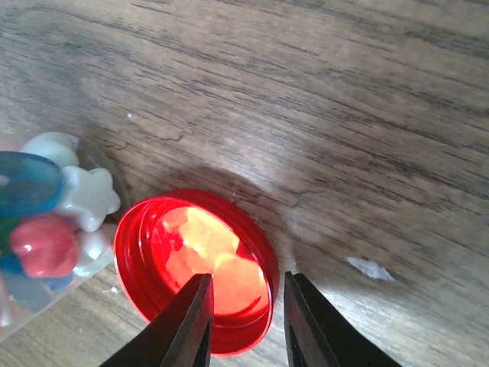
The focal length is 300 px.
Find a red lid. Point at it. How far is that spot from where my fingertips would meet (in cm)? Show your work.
Where the fingertips would meet: pixel (247, 291), depth ≈ 9.5 cm
Red lid: pixel (177, 235), depth ≈ 11.5 cm
Ahead = object depth − fingertip depth = 11.5 − 9.5 = 2.0 cm
Right of the fingertips ≈ -2.7 cm
Down from the fingertips ≈ -1.5 cm
Distance = √(ahead² + right² + down²) = √(2.0² + (-2.7)² + (-1.5)²) = 3.7 cm
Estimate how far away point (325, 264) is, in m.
0.096
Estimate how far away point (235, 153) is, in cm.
9.6
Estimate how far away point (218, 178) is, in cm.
10.1
